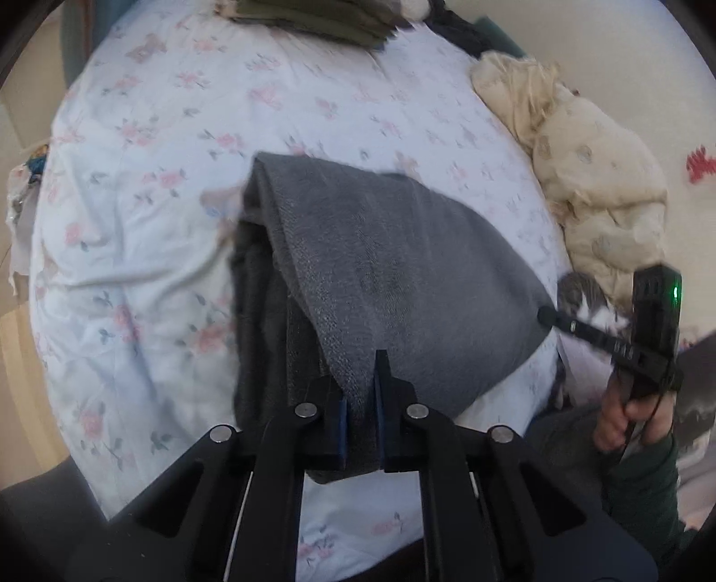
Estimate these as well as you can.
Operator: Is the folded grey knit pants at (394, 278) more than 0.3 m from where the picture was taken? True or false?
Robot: false
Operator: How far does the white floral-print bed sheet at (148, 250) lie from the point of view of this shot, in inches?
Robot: approximately 6.1 in
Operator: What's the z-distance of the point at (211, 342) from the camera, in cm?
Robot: approximately 16.7 cm
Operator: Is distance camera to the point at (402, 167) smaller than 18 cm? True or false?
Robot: false
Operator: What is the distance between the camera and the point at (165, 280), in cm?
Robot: approximately 16.0 cm
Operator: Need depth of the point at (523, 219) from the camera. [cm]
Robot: approximately 41.1 cm
